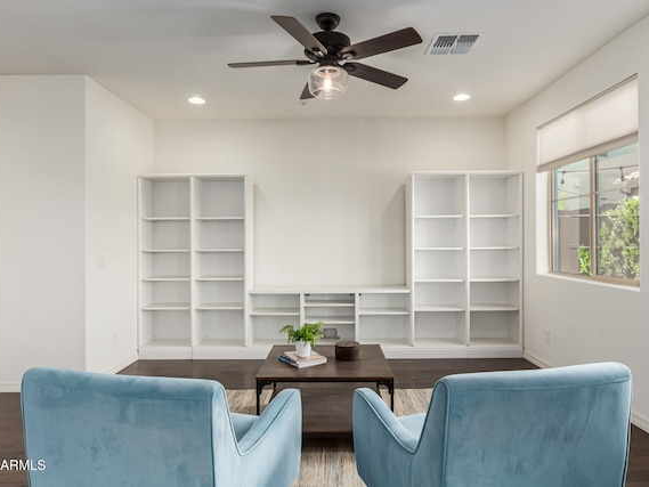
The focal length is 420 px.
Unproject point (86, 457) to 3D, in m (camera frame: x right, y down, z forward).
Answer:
(-0.78, 0.70, 1.36)

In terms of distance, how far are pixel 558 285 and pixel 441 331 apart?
1472 millimetres

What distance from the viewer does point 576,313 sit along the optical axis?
352 cm

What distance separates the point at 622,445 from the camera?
54.6 inches

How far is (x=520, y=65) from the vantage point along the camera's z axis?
346 centimetres

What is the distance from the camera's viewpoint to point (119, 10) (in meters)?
2.64

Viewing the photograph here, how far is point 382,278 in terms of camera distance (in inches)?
194

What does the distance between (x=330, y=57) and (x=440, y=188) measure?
8.87 feet

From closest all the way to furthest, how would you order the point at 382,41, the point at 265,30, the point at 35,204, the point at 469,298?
the point at 382,41
the point at 265,30
the point at 35,204
the point at 469,298

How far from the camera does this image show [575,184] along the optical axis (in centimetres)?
374

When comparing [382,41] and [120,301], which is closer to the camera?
[382,41]

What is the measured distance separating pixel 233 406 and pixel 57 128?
2.82 meters

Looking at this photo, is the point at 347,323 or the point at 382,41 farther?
the point at 347,323

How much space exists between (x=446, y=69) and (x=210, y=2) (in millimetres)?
1998

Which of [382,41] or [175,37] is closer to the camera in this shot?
[382,41]

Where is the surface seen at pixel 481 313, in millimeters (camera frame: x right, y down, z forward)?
(1843, 814, 4836)

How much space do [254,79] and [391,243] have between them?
7.80 ft

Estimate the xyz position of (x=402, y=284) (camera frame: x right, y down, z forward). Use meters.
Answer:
(0.92, 0.48, 4.89)

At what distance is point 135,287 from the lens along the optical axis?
459 centimetres

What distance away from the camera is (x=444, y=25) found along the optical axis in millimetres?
2824

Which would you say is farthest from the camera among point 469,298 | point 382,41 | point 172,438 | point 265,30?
point 469,298

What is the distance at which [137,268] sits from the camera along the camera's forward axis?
4632 mm

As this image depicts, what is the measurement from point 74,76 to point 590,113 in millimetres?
4394
